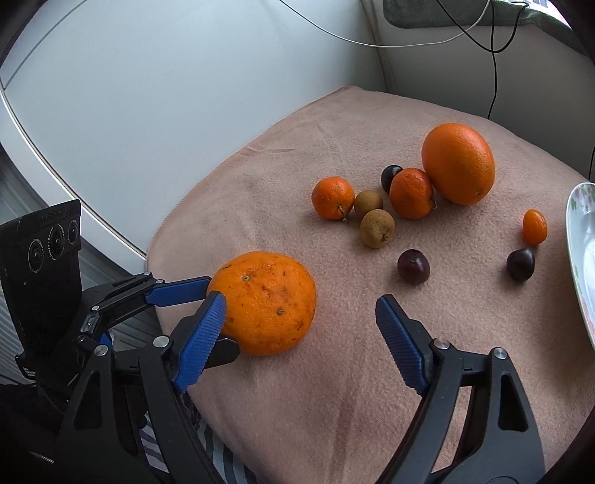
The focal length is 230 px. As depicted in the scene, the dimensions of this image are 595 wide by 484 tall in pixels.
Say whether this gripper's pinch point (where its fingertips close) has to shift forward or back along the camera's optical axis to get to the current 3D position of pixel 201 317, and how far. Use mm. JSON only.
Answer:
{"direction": "back", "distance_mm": 42}

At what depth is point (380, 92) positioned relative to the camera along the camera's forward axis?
32.4cm

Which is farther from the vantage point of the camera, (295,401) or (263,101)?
(263,101)

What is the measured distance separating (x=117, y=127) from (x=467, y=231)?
401mm

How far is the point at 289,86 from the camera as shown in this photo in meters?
0.325

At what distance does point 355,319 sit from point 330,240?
0.070 m

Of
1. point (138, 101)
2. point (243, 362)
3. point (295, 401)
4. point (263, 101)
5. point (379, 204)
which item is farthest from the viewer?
point (263, 101)

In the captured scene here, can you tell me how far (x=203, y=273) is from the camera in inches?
8.65

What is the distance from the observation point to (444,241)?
150mm

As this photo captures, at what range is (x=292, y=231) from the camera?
0.688 ft

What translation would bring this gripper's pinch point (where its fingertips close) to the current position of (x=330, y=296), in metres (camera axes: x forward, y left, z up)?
(0.032, -0.022, -0.008)

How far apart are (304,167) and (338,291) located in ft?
0.526

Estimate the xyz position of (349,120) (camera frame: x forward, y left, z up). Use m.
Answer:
(0.296, -0.072, 0.166)

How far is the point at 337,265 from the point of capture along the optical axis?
174mm

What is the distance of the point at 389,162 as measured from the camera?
0.721 ft

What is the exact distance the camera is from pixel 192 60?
0.711ft

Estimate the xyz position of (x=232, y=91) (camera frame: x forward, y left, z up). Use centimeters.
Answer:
(27.8, 9.7, 21.1)

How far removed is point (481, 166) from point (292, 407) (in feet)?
0.687

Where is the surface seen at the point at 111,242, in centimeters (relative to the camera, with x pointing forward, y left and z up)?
(26.3, 28.5, -1.2)

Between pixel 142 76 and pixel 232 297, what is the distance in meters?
0.298

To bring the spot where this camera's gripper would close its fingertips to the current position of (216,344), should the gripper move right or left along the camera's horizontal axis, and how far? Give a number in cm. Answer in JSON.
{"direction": "left", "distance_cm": 4.3}

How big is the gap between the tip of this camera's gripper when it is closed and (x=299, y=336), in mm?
25

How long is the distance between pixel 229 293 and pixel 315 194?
0.111 meters

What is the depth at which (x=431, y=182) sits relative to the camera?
0.160 m

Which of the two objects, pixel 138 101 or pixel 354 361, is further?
pixel 138 101

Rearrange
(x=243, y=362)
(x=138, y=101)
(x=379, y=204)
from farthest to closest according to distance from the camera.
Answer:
(x=138, y=101)
(x=379, y=204)
(x=243, y=362)
